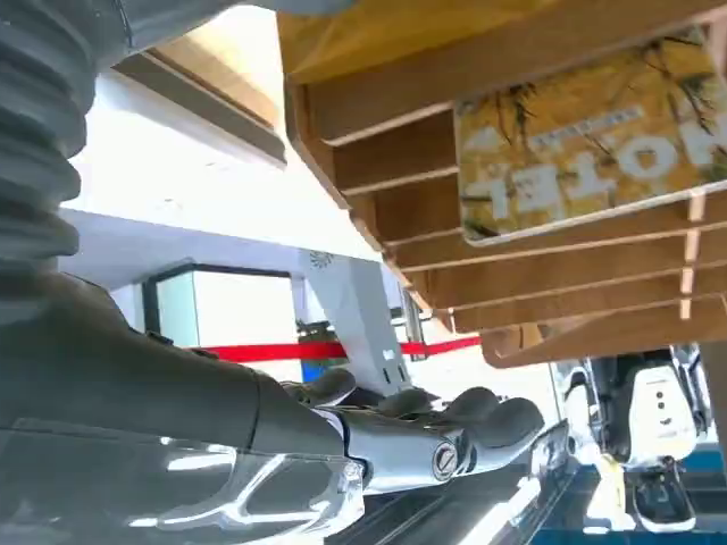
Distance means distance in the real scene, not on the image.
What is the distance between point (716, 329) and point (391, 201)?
15.7 centimetres

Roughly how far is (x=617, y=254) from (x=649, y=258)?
1.1 centimetres

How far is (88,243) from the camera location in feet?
9.467

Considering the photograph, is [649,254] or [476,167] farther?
[649,254]

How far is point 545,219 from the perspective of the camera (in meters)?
0.096

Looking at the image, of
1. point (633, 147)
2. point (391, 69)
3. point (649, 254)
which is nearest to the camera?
point (633, 147)

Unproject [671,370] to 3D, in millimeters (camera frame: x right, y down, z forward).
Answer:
(1200, 383, 1796)

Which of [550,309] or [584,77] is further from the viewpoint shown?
[550,309]

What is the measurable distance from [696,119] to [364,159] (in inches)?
3.34

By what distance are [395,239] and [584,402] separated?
1.981 meters

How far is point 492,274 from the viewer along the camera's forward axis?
0.196 meters

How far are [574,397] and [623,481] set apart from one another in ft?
1.354

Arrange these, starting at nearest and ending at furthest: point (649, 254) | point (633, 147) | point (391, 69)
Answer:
point (633, 147) → point (391, 69) → point (649, 254)

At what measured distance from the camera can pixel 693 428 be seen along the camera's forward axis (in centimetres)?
175.0

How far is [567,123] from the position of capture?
0.331 ft

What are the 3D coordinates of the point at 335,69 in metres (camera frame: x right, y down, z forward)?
(-0.007, -0.053, 0.130)

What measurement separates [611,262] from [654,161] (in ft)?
0.317

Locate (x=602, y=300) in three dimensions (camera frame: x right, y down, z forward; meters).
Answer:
(0.100, 0.012, 0.197)

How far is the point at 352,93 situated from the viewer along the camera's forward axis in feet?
0.425

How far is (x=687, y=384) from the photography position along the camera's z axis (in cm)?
184.4

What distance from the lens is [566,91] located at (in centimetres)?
10.4

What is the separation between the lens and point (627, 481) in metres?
1.919

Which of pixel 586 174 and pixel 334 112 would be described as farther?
pixel 334 112
